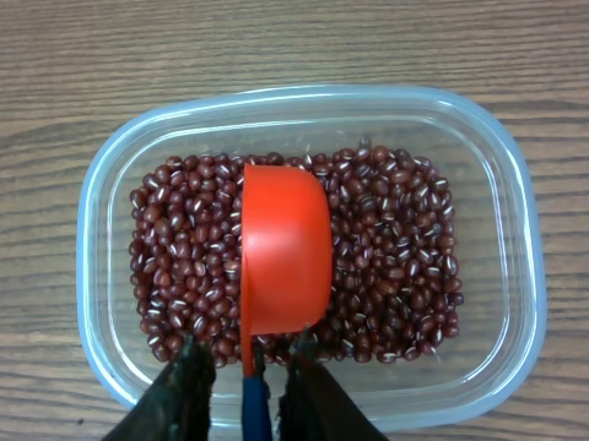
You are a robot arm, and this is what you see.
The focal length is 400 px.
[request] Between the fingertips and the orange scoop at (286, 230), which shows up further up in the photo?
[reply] the orange scoop at (286, 230)
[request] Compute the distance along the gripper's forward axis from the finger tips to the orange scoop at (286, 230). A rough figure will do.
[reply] about 5cm
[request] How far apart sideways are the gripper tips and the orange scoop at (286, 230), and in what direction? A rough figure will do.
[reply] right 1cm
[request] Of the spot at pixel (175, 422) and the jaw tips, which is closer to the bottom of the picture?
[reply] the spot at pixel (175, 422)
